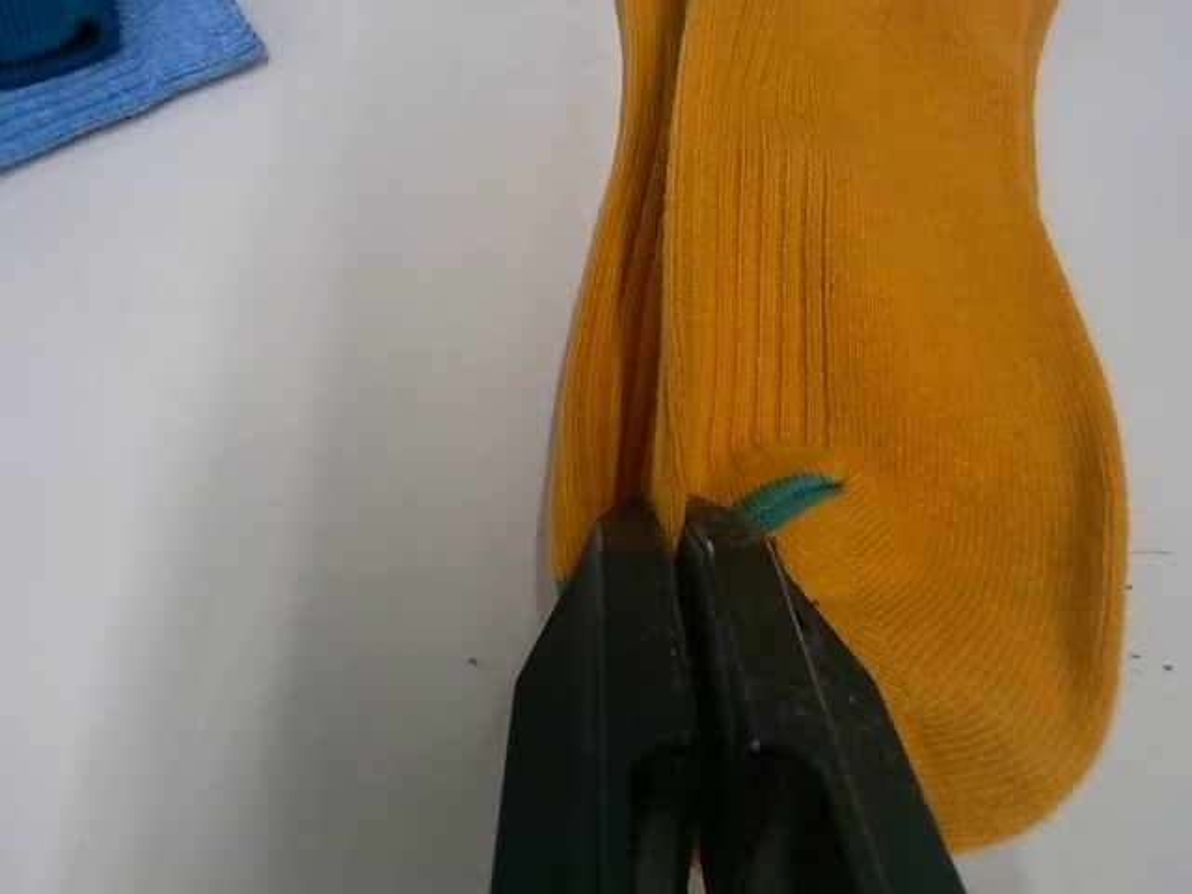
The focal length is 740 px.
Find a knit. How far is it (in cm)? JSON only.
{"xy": [880, 377], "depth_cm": 11.4}
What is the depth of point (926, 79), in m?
0.142
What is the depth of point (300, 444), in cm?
11.5
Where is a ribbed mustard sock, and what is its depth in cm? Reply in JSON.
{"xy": [606, 414], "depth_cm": 11.0}
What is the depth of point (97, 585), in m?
0.106
